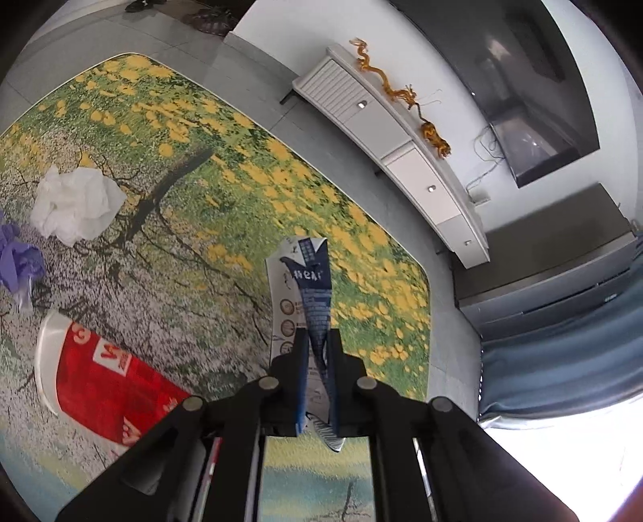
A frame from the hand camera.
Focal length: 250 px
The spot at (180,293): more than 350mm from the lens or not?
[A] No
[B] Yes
A
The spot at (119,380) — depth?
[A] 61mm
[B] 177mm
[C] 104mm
C
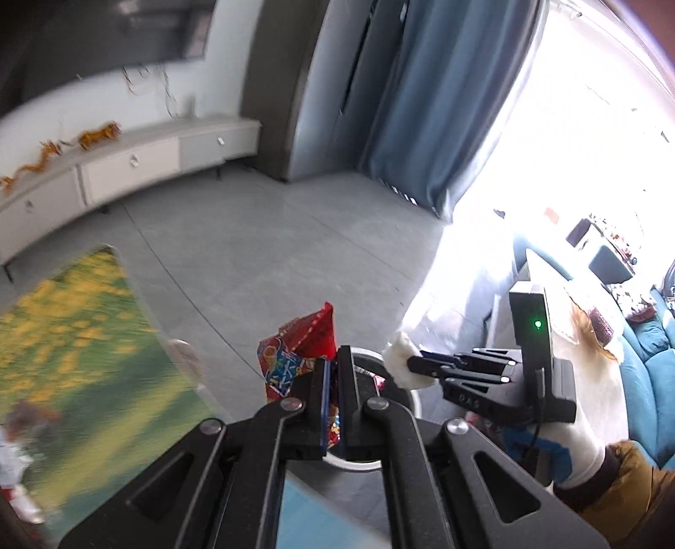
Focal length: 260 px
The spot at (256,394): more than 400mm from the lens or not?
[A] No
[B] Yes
B
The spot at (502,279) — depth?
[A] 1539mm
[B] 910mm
A
